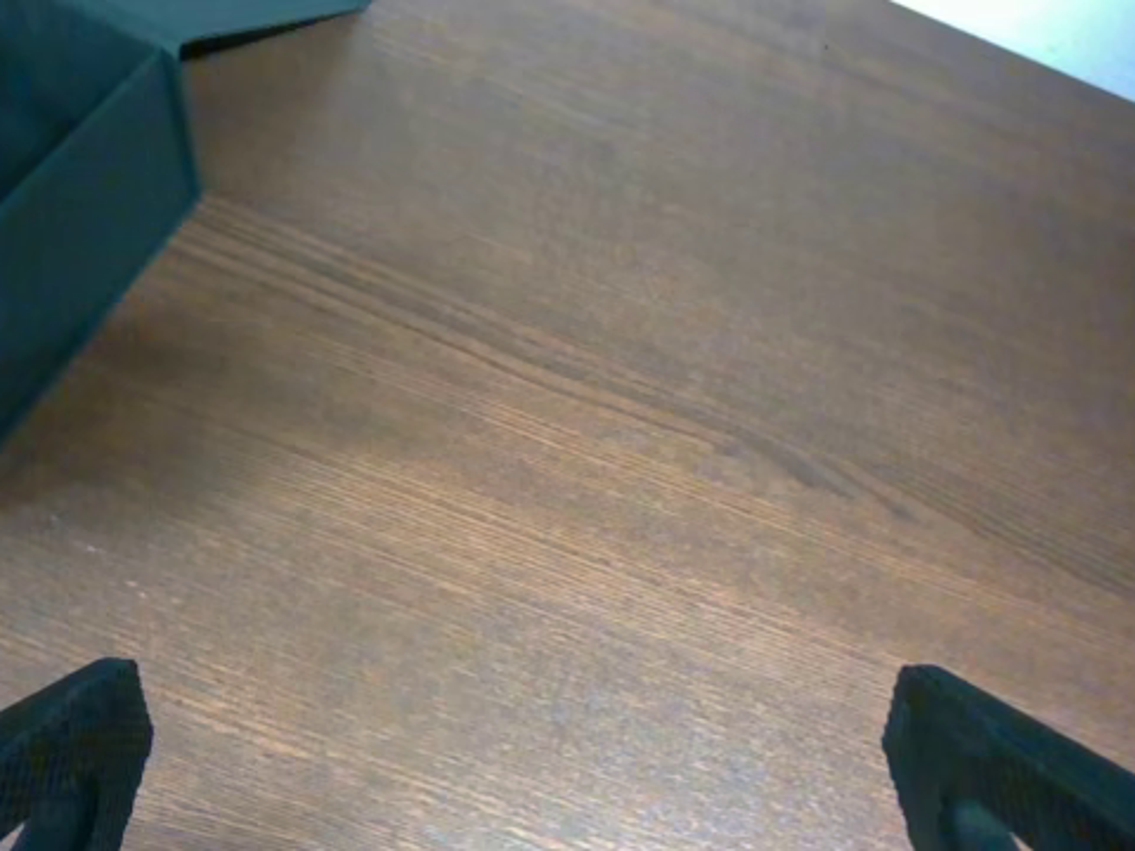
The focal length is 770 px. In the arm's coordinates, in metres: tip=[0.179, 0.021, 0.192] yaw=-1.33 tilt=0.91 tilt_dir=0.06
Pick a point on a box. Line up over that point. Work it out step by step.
Box: at (67, 190)
Going straight down, the gripper lands at: (387, 769)
Offset right in the image ≈ -0.132 m
Offset up in the image ≈ 0.180 m
Image right, in the arm's axes = (cos(yaw), sin(yaw)) = (cos(-1.33), sin(-1.33)) = (0.238, -0.971)
Image up, in the arm's axes = (-sin(yaw), cos(yaw)) = (0.971, 0.238)
Move = offset right × image right + offset up × image up = -0.132 × (0.238, -0.971) + 0.180 × (0.971, 0.238) = (0.143, 0.171) m
Target = tip + move = (0.179, 0.021) + (0.143, 0.171) = (0.322, 0.192) m
Length of the move = √(0.143² + 0.171²) = 0.223 m
Already lined up (within 0.02 m)? 0.223 ≥ 0.02, so no
